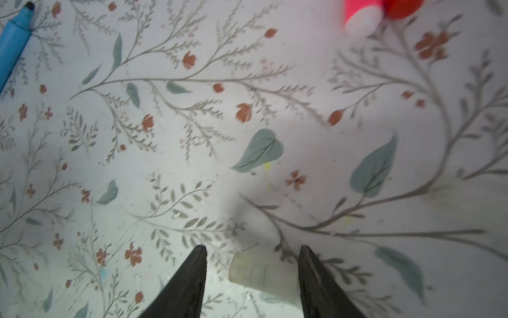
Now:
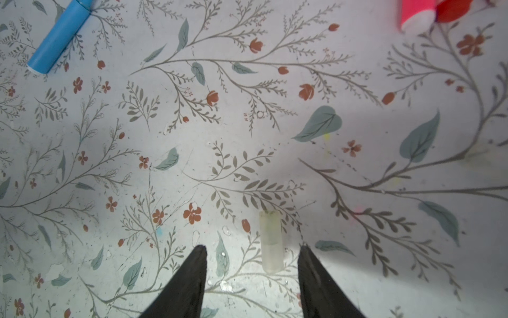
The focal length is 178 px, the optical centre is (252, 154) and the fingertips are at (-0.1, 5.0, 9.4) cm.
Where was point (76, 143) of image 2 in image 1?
[24, 175]
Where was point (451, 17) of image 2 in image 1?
[404, 12]
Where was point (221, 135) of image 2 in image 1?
[158, 165]
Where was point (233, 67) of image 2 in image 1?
[167, 87]
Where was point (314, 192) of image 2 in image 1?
[256, 233]
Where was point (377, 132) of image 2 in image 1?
[323, 161]
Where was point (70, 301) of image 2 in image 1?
out of view
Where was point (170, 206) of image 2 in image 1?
[112, 245]
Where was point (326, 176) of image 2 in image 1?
[268, 213]
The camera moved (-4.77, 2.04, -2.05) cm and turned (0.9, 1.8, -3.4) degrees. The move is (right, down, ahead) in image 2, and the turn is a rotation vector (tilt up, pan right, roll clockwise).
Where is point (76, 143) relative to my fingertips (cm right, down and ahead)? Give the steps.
Same point in image 1: (24, 175)
Lens distortion: small
With the camera's turn undone = (24, 175) rotated by (-0.9, -1.8, 3.4) degrees = (7, 164)
Disparity in x = 7 - 76 = -69 px
Pixels from centre = 7 - 252 = -245 px
Depth = (focal length * move right - pixels from centre * move ahead) / disparity = (178 * (-4.77) - (-245) * (-2.05)) / (-69) = (-849.06 - 502.25) / (-69) = -1351.31 / (-69) = 19.6 cm
Right of the camera ~ -19.5 cm
Down from the camera ~ -1.1 cm
Offset = (right, down, depth) - fingertips = (-19.5, -1.1, 19.6) - (-0.1, 5.0, 9.4) = (-19.4, -6.1, 10.2) cm
Between the fingers? no
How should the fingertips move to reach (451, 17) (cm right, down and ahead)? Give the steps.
Same point in image 1: (404, 12)
Lens distortion: small
With the camera's turn undone = (404, 12) rotated by (-0.9, -1.8, 3.4) degrees = (401, 29)
Disparity in x = 401 - 451 = -50 px
Pixels from centre = 401 - 252 = 149 px
Depth = (focal length * move right - pixels from centre * move ahead) / disparity = (178 * (-4.77) - 149 * (-2.05)) / (-50) = (-849.06 - (-305.45)) / (-50) = -543.61 / (-50) = 10.9 cm
Right of the camera ~ 12.3 cm
Down from the camera ~ -7.9 cm
Offset = (right, down, depth) - fingertips = (12.3, -7.9, 10.9) - (-0.1, 5.0, 9.4) = (12.4, -12.9, 1.5) cm
Between the fingers? no
